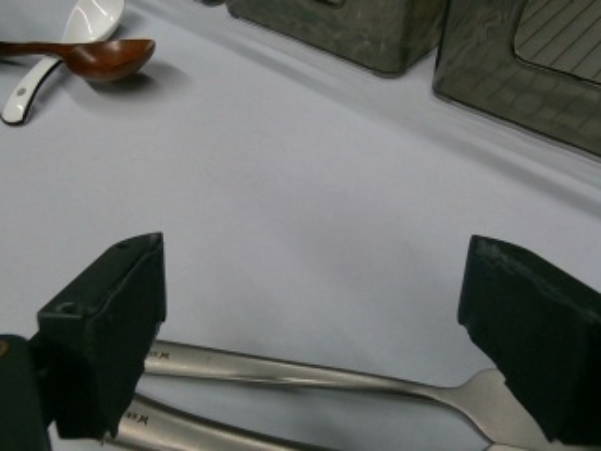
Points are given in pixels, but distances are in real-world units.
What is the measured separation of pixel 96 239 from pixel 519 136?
19.6 centimetres

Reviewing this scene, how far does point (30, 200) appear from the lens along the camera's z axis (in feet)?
0.633

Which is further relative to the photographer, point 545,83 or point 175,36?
point 175,36

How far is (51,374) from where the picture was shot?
59mm

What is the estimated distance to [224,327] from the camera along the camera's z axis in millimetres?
145

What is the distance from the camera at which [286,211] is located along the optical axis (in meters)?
0.176

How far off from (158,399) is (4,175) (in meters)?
0.159

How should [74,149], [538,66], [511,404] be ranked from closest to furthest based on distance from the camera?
[511,404] → [538,66] → [74,149]

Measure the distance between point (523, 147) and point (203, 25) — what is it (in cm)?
22.3

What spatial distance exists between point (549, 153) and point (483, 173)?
32 mm

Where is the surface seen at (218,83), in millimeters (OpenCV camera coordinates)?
(-49, -85, 240)

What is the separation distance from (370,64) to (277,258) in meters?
0.131

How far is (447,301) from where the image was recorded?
0.145 m

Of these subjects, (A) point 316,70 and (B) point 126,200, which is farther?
(A) point 316,70

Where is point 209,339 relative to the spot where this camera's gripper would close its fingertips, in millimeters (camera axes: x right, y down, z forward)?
(-33, 32, 30)

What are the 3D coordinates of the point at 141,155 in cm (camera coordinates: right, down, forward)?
(-8.3, -3.7, 20.7)

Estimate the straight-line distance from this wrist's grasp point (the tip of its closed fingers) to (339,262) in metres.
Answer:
0.048

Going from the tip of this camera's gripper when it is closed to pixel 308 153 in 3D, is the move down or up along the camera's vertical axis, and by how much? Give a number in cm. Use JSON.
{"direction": "up", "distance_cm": 4.3}

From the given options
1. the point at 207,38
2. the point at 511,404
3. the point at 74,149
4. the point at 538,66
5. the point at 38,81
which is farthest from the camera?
the point at 207,38

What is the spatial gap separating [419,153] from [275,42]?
0.434 ft

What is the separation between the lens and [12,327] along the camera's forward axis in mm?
149

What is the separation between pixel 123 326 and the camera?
6.9cm

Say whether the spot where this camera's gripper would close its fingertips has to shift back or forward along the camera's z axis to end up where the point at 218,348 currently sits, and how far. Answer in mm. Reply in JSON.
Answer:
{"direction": "forward", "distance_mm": 28}

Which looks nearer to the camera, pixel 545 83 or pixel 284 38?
pixel 545 83

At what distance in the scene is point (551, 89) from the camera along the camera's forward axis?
0.574 feet

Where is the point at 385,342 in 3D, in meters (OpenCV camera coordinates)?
(0.028, 0.039, 0.138)

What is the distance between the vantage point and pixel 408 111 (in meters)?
0.209
